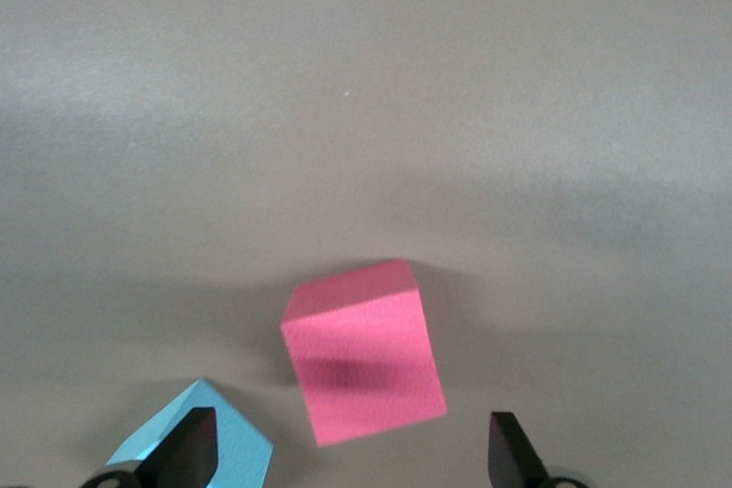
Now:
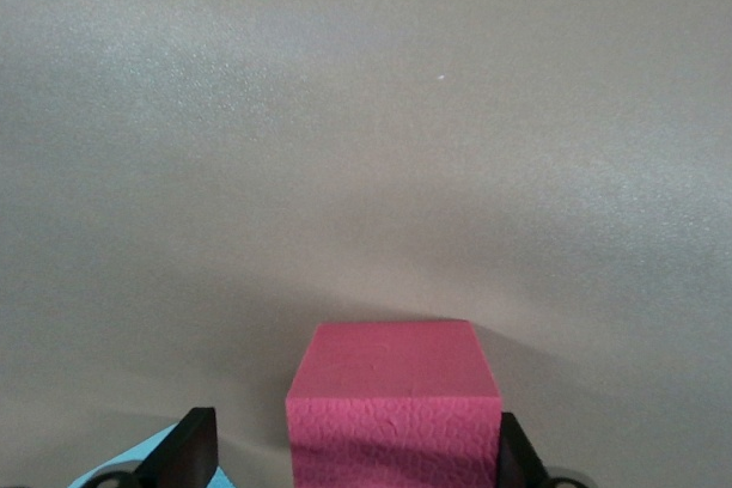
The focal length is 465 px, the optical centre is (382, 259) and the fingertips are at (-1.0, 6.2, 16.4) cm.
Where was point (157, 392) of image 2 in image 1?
[178, 360]
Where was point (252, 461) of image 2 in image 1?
[259, 398]
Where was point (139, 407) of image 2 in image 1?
[166, 374]
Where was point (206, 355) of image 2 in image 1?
[210, 326]
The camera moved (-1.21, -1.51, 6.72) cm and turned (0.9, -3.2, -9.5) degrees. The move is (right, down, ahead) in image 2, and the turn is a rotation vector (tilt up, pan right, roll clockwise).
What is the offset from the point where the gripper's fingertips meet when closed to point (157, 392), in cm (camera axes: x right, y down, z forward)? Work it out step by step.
Match in image 1: (178, 360)
Lens distortion: small
Corrected for the turn = (178, 360) rotated by (-0.9, 3.2, 9.5) degrees = (194, 333)
Disparity in y = 333 - 392 = -59 px
Pixels from centre = 333 - 259 = 74 px
Depth = (focal length · move down - pixels from centre · move ahead) / disparity = (465 · (-1.51) - 74 · 6.72) / (-59) = (-702.15 - 497.28) / (-59) = -1199.43 / (-59) = 20.3 cm
Right of the camera = (x - centre x) · depth / focal length = (157 - 382) · 20.3 / 465 = -9.8 cm
Down from the camera = (y - centre y) · depth / focal length = (392 - 259) · 20.3 / 465 = 5.8 cm
Offset = (right, down, depth) - fingertips = (-9.8, 5.8, 20.3) - (-1.0, 6.2, 16.4) = (-8.8, -0.4, 3.9) cm
Would closing now pinch that exact spot? no
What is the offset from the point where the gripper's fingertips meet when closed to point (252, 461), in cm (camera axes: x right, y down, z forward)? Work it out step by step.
Match in image 1: (259, 398)
Lens distortion: small
Corrected for the turn = (259, 398) rotated by (-0.9, 3.2, 9.5) degrees = (264, 384)
Disparity in y = 384 - 461 = -77 px
Pixels from centre = 384 - 259 = 125 px
Depth = (focal length · move down - pixels from centre · move ahead) / disparity = (465 · (-1.51) - 125 · 6.72) / (-77) = (-702.15 - 840) / (-77) = -1542.15 / (-77) = 20.0 cm
Right of the camera = (x - centre x) · depth / focal length = (252 - 382) · 20.0 / 465 = -5.6 cm
Down from the camera = (y - centre y) · depth / focal length = (461 - 259) · 20.0 / 465 = 8.7 cm
Offset = (right, down, depth) - fingertips = (-5.6, 8.7, 20.0) - (-1.0, 6.2, 16.4) = (-4.6, 2.5, 3.6) cm
Would closing now pinch that exact spot? no
